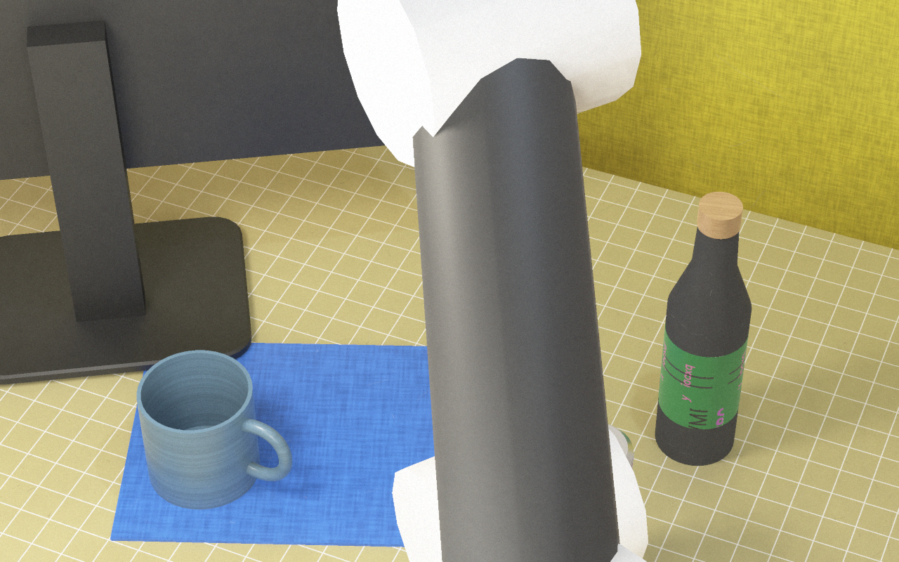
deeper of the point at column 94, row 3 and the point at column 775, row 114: the point at column 775, row 114
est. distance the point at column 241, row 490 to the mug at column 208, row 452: 0.06 m
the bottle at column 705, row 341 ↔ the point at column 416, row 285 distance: 0.32 m
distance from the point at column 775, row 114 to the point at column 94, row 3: 0.63 m
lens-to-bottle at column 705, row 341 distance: 1.42 m
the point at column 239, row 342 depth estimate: 1.59 m
